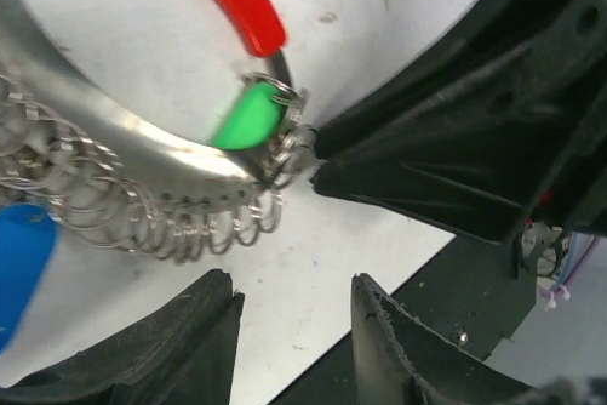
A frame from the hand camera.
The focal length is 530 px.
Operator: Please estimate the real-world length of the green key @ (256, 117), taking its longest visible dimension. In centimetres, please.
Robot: Roughly 2.9 cm at its longest.
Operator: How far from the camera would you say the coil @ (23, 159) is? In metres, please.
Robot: About 0.149 m from the camera.
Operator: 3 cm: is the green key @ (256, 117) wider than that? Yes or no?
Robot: no
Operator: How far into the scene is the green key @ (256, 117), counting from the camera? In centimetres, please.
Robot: Approximately 20.2 cm.
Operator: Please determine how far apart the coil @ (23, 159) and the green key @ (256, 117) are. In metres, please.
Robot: I'd say 0.084 m.
